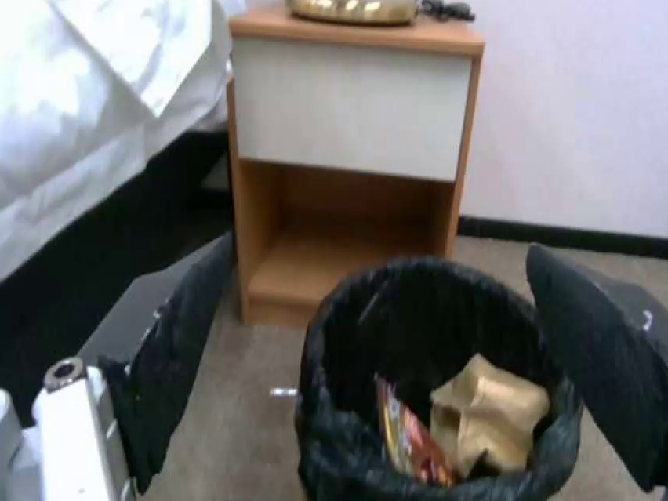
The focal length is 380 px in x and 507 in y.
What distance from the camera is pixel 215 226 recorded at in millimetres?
1058

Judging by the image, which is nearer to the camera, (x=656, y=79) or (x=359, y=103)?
(x=359, y=103)

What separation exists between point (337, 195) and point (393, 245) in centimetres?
19.3

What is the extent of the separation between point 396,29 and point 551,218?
0.687m

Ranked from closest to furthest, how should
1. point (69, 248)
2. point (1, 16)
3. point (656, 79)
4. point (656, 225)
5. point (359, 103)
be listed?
point (1, 16) < point (69, 248) < point (359, 103) < point (656, 79) < point (656, 225)

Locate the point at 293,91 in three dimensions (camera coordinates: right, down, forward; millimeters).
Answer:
(-62, -185, 597)

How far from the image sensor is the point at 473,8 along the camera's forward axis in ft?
2.868

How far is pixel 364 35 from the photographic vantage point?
55.1cm

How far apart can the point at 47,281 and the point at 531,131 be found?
3.278 feet

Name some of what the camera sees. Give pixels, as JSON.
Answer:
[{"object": "tan paper bag", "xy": [487, 412]}]

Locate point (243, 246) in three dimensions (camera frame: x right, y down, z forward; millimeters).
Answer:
(-173, -6, 744)

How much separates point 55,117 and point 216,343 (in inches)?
18.65

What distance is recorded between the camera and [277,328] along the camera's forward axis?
787 millimetres

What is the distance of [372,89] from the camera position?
1.896 ft

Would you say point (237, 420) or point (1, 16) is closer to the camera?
point (1, 16)

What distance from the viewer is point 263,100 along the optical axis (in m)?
0.611

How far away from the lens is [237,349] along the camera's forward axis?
0.742 metres

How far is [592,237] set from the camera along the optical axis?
1.022 m
